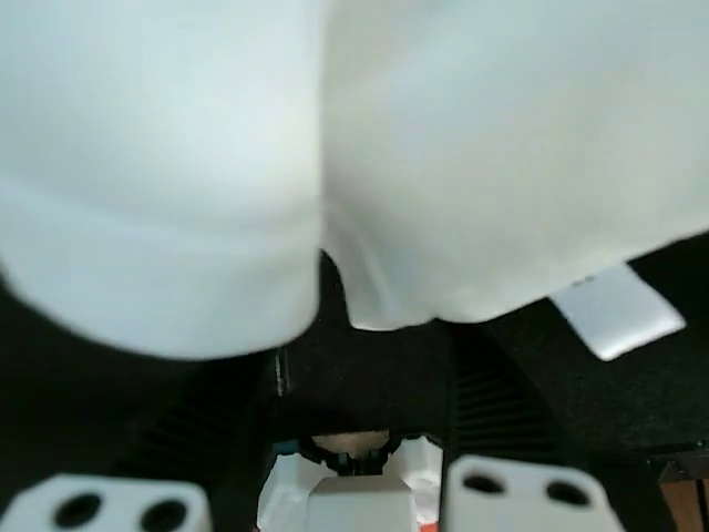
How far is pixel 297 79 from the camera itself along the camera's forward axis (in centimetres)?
11.1

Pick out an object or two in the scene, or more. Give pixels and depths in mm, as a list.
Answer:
- white shirt (334,155): 123 mm

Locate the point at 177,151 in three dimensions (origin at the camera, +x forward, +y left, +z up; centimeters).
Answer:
(11.7, 3.8, 2.5)

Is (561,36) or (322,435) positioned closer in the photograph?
(561,36)

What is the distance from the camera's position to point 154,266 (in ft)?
0.444

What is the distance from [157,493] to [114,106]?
0.262 feet

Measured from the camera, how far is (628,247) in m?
0.141

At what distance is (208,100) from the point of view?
0.366 ft

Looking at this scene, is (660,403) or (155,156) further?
(660,403)

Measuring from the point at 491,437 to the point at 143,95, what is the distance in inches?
3.97

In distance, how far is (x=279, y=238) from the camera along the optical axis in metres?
0.134

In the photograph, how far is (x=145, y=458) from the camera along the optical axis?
0.291 feet

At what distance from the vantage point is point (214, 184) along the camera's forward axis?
12.2 centimetres

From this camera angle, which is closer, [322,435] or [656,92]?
[656,92]

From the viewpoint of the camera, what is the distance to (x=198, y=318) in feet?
0.477

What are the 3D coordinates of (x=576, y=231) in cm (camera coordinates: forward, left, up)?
(13.8, -6.4, 0.8)

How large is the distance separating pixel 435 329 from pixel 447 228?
0.036m

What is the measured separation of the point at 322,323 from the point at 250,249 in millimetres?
34
